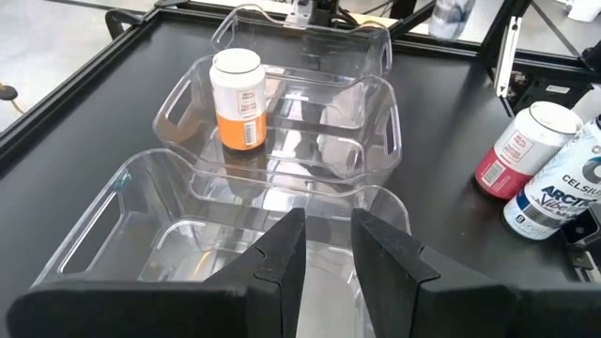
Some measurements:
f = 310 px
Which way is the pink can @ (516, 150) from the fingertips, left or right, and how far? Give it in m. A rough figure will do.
right 0.24 m

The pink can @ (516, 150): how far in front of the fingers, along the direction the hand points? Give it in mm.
~249 mm

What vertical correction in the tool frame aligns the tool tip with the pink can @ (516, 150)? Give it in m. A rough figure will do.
down 0.04 m

